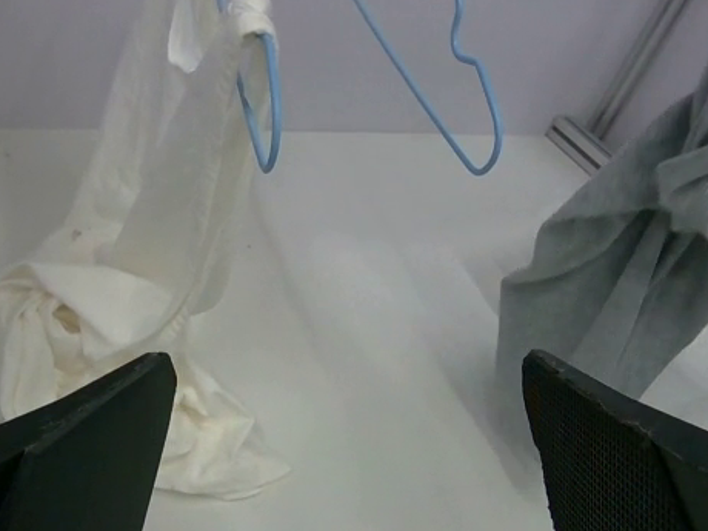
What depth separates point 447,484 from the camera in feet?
1.651

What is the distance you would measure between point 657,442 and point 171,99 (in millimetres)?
448

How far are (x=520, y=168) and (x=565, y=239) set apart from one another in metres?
0.563

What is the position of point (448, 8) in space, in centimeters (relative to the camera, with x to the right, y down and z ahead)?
(12.7, -34.5, 82.0)

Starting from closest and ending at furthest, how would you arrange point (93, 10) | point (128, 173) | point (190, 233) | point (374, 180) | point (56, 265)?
point (190, 233), point (56, 265), point (128, 173), point (93, 10), point (374, 180)

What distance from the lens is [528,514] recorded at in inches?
19.77

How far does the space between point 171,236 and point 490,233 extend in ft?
1.689

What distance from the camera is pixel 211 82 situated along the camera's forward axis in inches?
11.32

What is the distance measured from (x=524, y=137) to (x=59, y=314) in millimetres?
842

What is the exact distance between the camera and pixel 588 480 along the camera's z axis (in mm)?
108

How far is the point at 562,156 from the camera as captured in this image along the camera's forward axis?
3.379 ft

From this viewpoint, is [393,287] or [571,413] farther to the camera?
[393,287]

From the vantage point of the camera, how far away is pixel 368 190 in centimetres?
80.0

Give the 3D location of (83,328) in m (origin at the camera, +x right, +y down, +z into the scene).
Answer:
(-0.185, 0.043, 0.404)

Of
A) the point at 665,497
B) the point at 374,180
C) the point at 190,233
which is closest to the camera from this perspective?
the point at 665,497

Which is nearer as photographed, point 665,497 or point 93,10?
point 665,497

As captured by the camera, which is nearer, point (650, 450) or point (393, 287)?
point (650, 450)

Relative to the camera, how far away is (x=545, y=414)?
0.132 meters

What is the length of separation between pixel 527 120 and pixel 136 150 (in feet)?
2.312

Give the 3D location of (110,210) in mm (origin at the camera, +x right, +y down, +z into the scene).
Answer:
(-235, -53, 574)

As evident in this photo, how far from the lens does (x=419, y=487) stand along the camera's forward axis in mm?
494

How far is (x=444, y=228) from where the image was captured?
0.781 meters

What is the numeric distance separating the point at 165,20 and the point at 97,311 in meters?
0.227
